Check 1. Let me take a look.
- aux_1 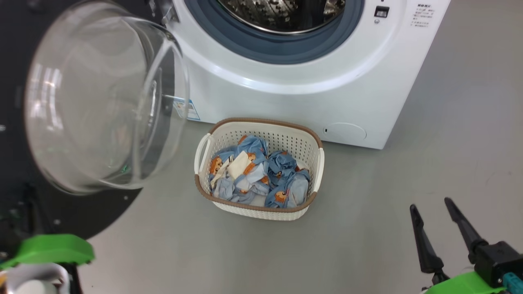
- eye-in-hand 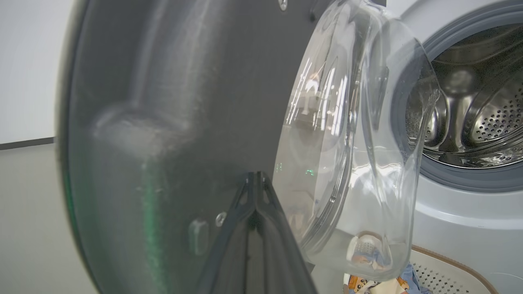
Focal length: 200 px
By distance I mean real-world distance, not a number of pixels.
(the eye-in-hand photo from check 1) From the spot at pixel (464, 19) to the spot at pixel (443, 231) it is 423 millimetres.
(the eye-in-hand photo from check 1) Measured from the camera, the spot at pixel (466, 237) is 410 millimetres away.
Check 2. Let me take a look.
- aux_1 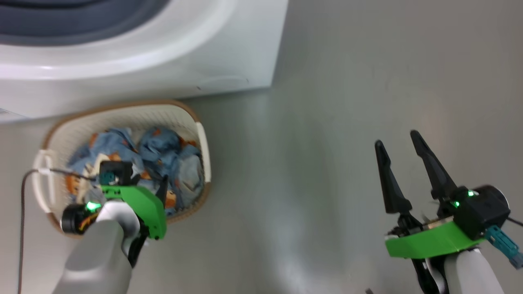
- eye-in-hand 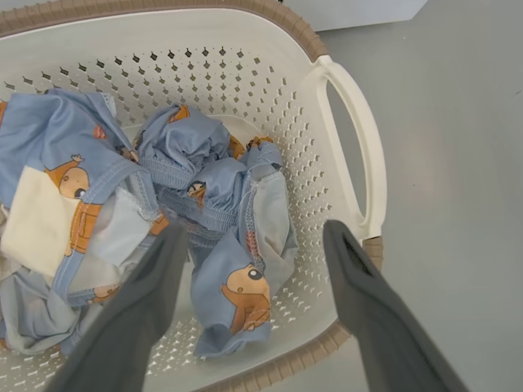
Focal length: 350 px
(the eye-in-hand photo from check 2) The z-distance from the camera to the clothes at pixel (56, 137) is 202 millimetres.
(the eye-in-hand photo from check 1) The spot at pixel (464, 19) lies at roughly 293 millimetres from the camera.
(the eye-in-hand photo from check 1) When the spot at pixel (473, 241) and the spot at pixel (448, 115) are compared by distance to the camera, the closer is the spot at pixel (473, 241).
